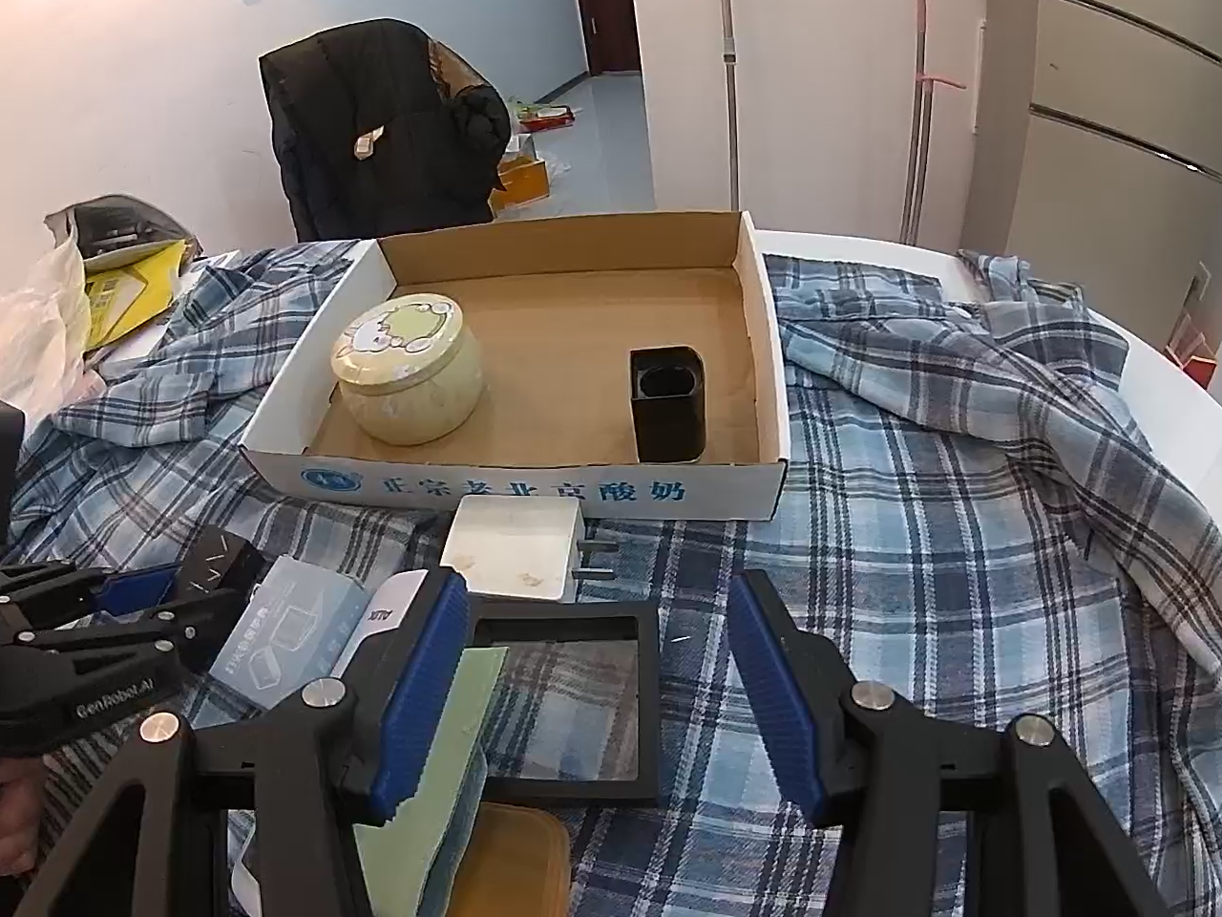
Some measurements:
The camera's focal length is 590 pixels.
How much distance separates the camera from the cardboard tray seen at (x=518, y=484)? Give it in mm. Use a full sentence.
The cardboard tray seen at (x=518, y=484) is at a depth of 221 mm.
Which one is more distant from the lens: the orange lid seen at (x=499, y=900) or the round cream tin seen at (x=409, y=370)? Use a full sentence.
Of the orange lid seen at (x=499, y=900) and the round cream tin seen at (x=409, y=370), the more distant from the viewpoint is the round cream tin.
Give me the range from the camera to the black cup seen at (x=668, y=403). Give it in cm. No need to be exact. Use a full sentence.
The range from the camera to the black cup seen at (x=668, y=403) is 23 cm.
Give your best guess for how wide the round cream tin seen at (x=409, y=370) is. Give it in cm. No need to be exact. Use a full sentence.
Width-wise, the round cream tin seen at (x=409, y=370) comes in at 7 cm.
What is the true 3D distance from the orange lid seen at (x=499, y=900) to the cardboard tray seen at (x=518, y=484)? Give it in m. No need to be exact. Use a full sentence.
The orange lid seen at (x=499, y=900) and the cardboard tray seen at (x=518, y=484) sit about 0.15 m from each other.
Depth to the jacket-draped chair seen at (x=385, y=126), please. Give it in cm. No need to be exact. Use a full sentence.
The distance from the camera to the jacket-draped chair seen at (x=385, y=126) is 126 cm.
